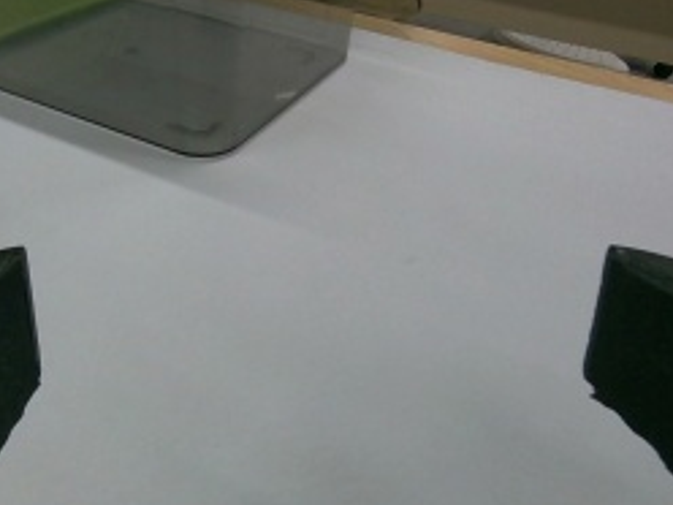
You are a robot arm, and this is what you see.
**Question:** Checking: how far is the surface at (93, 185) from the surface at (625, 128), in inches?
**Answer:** 10.9 in

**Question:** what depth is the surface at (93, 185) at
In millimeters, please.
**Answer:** I'd say 237 mm.

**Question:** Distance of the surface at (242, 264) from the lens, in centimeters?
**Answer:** It's roughly 21.3 cm from the lens.

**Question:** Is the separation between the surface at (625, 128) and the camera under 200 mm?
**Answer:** no

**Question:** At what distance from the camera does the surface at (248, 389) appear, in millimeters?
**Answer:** Close to 172 mm.

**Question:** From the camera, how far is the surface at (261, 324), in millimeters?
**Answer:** Around 192 mm.

